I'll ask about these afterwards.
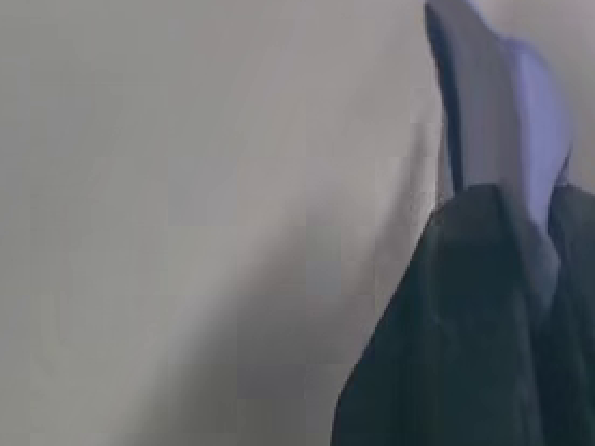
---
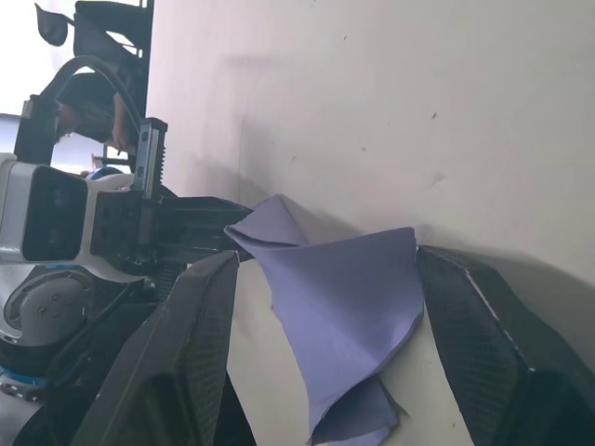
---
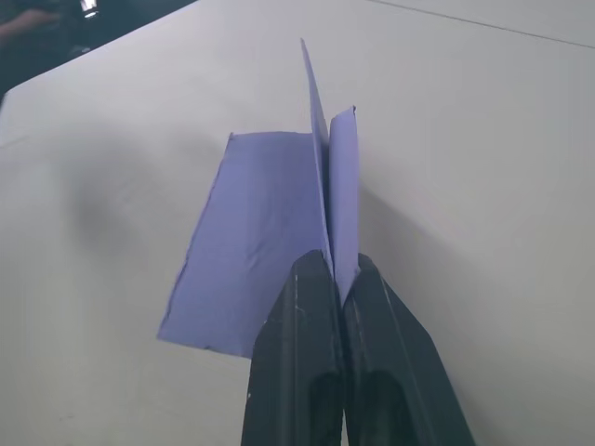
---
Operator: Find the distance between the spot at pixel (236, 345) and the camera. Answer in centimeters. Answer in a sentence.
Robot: Its depth is about 10.5 cm.
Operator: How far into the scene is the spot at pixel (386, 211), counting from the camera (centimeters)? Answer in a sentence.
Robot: The camera is 16.5 cm from the spot at pixel (386, 211).
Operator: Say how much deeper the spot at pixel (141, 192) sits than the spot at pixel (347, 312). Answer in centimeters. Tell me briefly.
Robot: By about 15.9 cm.
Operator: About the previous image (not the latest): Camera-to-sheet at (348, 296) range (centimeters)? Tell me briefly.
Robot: About 11.0 cm from the camera.
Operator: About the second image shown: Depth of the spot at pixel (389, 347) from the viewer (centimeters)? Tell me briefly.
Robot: Looks like 10.1 cm.
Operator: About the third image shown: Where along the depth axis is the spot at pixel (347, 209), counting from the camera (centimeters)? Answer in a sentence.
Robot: Its depth is about 8.4 cm.
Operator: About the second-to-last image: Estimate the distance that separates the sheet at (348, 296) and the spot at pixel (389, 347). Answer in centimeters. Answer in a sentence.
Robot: That's roughly 1.9 cm.
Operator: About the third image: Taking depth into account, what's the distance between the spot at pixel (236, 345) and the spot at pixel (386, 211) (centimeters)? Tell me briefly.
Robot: About 9.3 cm.
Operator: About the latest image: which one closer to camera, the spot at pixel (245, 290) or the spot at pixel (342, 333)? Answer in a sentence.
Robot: The nearer one is the spot at pixel (342, 333).
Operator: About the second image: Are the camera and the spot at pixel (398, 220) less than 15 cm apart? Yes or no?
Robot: yes
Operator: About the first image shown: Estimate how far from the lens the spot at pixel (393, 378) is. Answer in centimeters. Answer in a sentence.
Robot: That's 6.9 cm.
